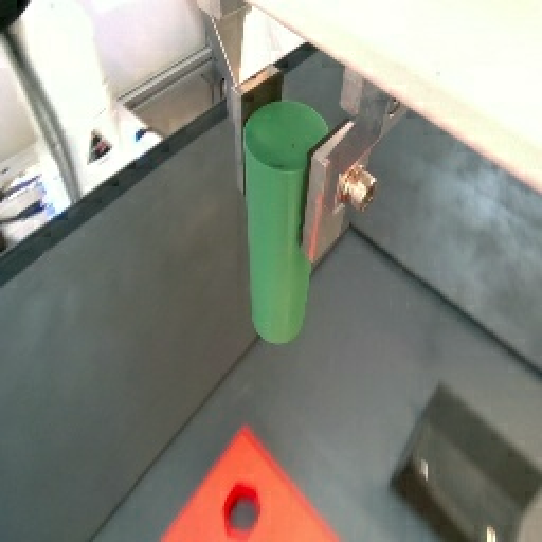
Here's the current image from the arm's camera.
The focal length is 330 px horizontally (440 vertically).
Does the point at 28,161 lie beyond 400 millimeters of the camera? Reply YES or NO.
YES

What is the distance between the camera and the point at 62,92?
Approximately 424 millimeters

camera distance: the point at 89,513 less than the point at 416,274? Reply YES or NO.
YES

Okay, how far behind the point at 13,405 does the point at 365,485 sit?
Approximately 63 millimeters

